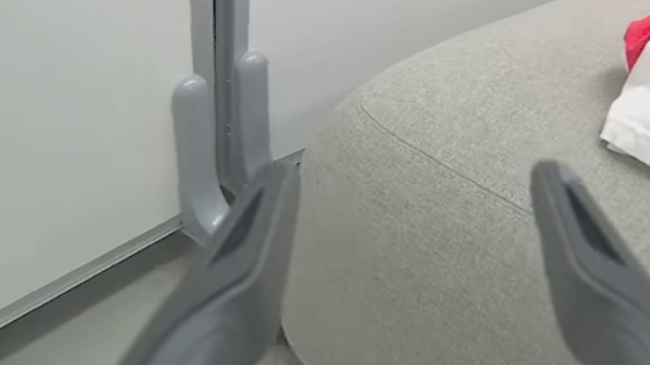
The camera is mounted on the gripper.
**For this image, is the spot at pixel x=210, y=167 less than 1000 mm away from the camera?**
Yes

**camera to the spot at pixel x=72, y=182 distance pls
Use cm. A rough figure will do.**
59 cm

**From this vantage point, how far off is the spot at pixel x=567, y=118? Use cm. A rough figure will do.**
37 cm

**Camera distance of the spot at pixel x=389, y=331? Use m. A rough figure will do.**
0.40 m

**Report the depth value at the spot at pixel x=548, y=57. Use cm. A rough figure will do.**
44 cm

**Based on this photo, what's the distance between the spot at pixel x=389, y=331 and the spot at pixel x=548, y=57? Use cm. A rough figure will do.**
23 cm

